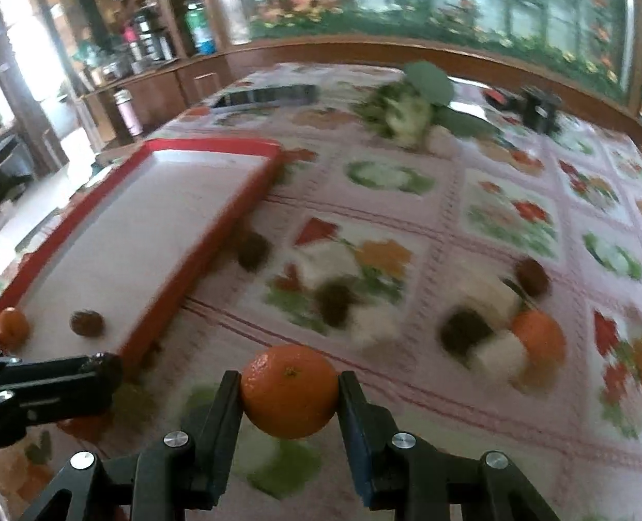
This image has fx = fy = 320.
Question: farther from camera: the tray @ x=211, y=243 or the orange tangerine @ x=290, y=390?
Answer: the tray

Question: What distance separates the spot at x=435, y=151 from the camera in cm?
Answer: roughly 30.5 centimetres

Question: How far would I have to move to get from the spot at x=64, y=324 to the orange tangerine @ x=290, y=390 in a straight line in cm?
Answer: roughly 22.6 centimetres

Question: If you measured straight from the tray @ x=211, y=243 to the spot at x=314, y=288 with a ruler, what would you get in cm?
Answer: roughly 8.9 centimetres

